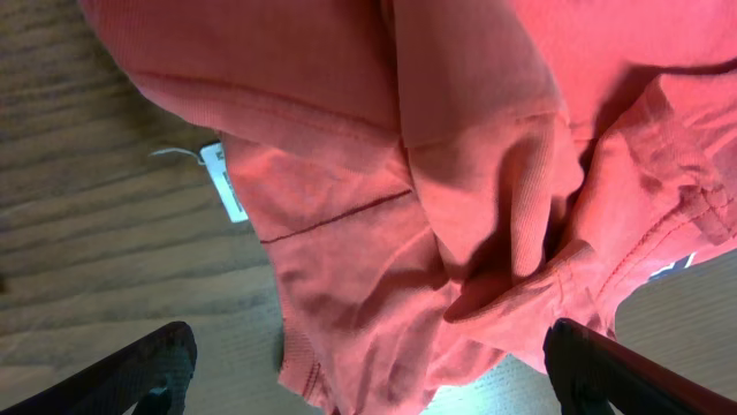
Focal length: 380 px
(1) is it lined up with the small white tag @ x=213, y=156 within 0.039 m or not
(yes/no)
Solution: no
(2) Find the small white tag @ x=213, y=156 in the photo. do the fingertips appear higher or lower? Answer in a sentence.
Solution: The fingertips are lower in the photo.
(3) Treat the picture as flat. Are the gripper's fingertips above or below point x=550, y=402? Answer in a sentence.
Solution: The gripper's fingertips appear above point x=550, y=402 in the picture.
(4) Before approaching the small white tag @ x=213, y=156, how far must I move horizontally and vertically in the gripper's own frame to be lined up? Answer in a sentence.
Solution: Aligning the claw with the small white tag @ x=213, y=156 in the gripper frame takes 60 mm left and 27 mm up.
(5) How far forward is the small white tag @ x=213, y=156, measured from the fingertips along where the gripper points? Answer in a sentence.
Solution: Along the gripper's pointing direction, the small white tag @ x=213, y=156 lies ahead of the fingertips by 67 mm.
